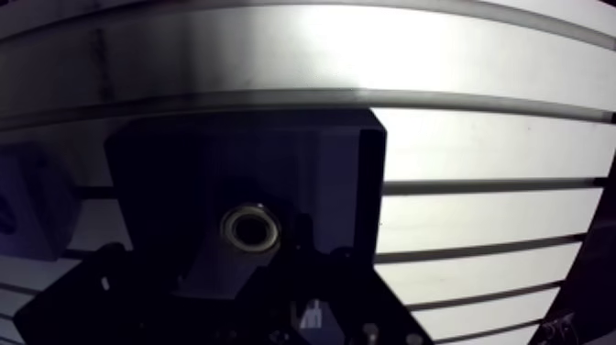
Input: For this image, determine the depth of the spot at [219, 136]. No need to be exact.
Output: 17 cm.
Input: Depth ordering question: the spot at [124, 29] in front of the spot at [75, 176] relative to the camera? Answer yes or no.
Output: Yes.
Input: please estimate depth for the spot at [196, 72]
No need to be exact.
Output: 16 cm.
